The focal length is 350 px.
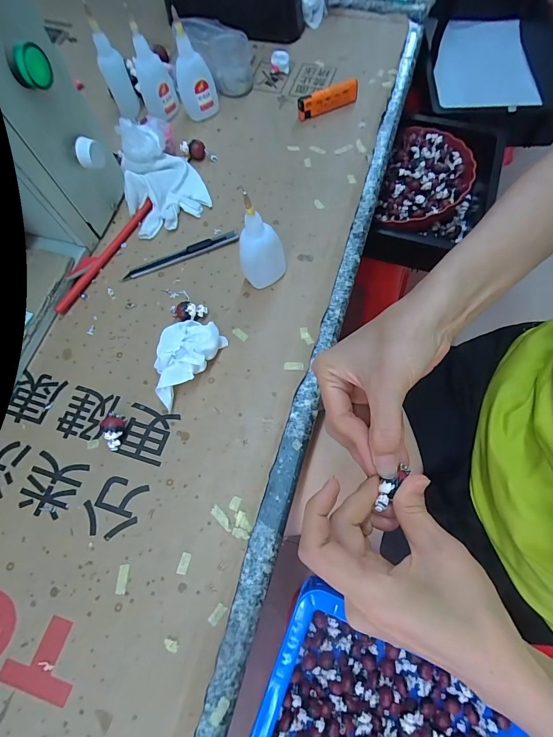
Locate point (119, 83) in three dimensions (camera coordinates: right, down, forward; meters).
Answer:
(-0.202, -0.367, 0.491)

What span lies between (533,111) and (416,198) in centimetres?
33.5

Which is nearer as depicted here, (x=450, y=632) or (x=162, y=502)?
(x=450, y=632)

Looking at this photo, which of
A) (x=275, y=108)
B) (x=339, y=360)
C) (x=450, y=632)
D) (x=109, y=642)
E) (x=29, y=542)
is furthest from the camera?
(x=275, y=108)

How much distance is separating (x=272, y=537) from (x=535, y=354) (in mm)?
328

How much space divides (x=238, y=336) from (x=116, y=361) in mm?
124

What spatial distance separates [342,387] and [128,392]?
0.714 ft

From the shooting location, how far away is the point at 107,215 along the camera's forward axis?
0.430 metres

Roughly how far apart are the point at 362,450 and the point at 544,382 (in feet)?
0.746

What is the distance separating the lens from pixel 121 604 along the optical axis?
0.270 m

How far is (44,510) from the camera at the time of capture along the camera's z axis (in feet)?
1.006

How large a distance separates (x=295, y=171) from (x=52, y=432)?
393 mm

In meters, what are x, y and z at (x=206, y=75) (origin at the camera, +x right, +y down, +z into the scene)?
(-0.087, -0.373, 0.478)

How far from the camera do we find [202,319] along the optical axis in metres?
0.363

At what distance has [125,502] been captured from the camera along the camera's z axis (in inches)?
11.91

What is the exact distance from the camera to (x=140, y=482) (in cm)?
30.7

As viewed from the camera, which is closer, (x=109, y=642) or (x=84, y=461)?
(x=109, y=642)

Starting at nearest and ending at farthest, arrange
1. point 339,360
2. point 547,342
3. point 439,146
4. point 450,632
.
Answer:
point 450,632 < point 339,360 < point 547,342 < point 439,146

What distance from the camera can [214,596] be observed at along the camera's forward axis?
10.47 inches

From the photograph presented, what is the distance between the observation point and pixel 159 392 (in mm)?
320

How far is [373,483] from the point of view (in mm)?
211

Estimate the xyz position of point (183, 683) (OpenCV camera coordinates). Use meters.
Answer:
(-0.068, 0.232, 0.245)
